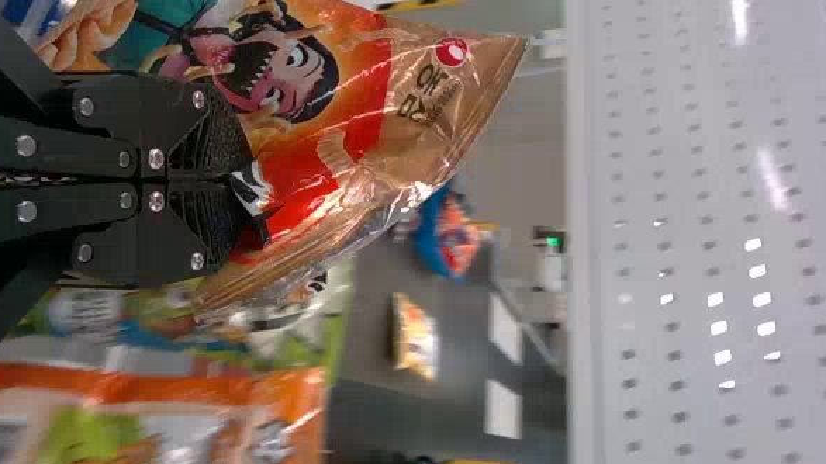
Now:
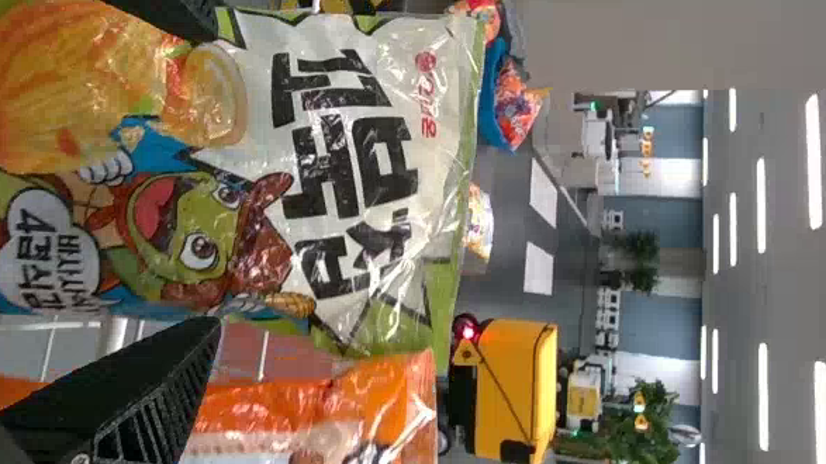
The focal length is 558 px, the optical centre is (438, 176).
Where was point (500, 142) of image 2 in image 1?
[443, 270]
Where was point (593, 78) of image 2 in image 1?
[532, 213]
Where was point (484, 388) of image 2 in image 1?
out of view
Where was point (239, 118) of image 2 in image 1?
hidden
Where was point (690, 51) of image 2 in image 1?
hidden
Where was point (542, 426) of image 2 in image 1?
out of view
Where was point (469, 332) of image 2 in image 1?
out of view
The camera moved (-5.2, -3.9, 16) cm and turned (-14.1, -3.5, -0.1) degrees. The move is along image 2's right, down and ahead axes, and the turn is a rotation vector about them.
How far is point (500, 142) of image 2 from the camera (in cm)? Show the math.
In image 1: (443, 270)
Lens distortion: small
Corrected for the turn = (443, 270) rotated by (14.1, 3.5, 0.1) degrees = (477, 132)
Disparity in x = 477 - 500 = -23 px
Pixels from centre = 477 - 438 = 39 px
Depth = (focal length * move right - pixels from centre * move ahead) / disparity = (558 * (-5.2) - 39 * 16) / (-23) = (-2901.6 - 624) / (-23) = -3525.6 / (-23) = 153.3 cm
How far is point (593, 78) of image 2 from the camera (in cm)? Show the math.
In image 1: (532, 213)
Lens distortion: small
Corrected for the turn = (532, 213) rotated by (14.1, 3.5, 0.1) degrees = (569, 74)
Disparity in x = 569 - 593 = -24 px
Pixels from centre = 569 - 438 = 131 px
Depth = (focal length * move right - pixels from centre * move ahead) / disparity = (558 * (-5.2) - 131 * 16) / (-24) = (-2901.6 - 2096) / (-24) = -4997.6 / (-24) = 208.2 cm
